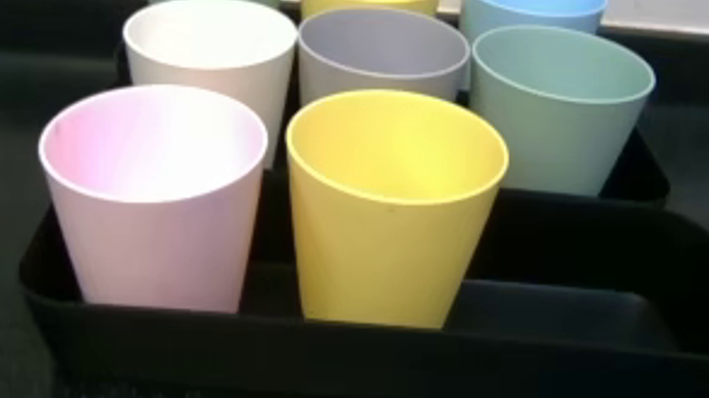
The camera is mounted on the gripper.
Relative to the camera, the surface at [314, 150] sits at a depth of 28.1 centimetres.
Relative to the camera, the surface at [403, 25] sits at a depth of 36.8 centimetres.
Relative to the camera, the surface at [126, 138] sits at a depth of 27.5 centimetres.
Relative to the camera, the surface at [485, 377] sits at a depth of 28.2 centimetres.
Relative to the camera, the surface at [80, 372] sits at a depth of 28.1 centimetres.
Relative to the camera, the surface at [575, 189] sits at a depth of 35.2 centimetres.
